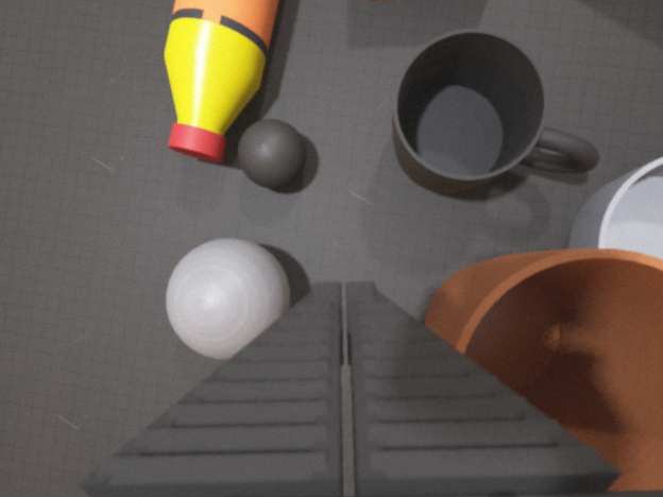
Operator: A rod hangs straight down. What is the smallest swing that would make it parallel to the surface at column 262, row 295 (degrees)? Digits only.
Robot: 40
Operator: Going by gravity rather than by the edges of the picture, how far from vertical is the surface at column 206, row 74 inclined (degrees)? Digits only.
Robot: 60
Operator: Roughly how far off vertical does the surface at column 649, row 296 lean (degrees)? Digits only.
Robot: 1
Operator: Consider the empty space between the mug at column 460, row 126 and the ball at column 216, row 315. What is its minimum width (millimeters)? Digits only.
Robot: 88
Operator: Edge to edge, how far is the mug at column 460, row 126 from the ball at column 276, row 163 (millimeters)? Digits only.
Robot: 50
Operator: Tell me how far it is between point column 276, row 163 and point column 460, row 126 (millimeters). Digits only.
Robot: 112
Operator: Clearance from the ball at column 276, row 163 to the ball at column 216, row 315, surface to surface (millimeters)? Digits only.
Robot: 33
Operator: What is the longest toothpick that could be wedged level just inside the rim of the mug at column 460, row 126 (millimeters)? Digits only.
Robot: 67
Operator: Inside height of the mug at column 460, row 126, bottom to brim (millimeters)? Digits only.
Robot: 56
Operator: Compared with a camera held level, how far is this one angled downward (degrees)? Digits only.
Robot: 84
